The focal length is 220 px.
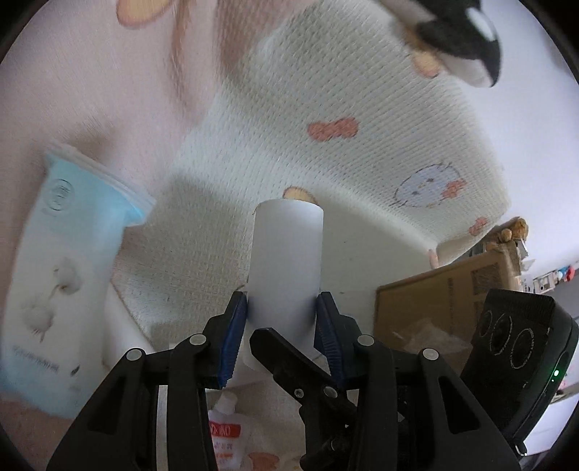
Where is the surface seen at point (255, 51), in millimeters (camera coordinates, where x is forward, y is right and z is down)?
(147, -27, -172)

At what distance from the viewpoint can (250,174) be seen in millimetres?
264

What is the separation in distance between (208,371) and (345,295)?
0.232m

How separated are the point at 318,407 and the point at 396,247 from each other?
0.343 meters

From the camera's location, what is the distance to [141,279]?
0.171m

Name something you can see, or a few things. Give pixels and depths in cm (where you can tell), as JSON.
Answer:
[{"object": "blue-and-white pouch", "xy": [65, 272]}, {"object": "white cylindrical bottle", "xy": [286, 254], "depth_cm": 11.8}, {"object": "cream blanket", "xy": [344, 163], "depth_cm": 28.6}, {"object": "open cardboard box", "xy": [434, 301], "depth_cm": 20.2}, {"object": "red-and-white sachet", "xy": [224, 435]}, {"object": "black-and-white orca plush", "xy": [467, 36]}]

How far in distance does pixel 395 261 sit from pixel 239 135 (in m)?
0.304

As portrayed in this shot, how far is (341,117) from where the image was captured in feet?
0.712

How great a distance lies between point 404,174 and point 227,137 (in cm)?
24.9

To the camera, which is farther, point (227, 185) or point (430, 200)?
point (430, 200)

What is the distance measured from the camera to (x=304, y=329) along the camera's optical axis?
115mm

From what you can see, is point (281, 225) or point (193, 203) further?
point (193, 203)

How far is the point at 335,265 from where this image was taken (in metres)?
0.278

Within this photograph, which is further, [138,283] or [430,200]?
[430,200]

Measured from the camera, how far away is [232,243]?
0.226 m

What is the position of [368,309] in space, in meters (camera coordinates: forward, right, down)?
(0.281, 0.115, 0.094)

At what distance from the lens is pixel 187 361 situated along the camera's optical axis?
6.3 cm

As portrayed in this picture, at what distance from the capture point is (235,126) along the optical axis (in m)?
0.237
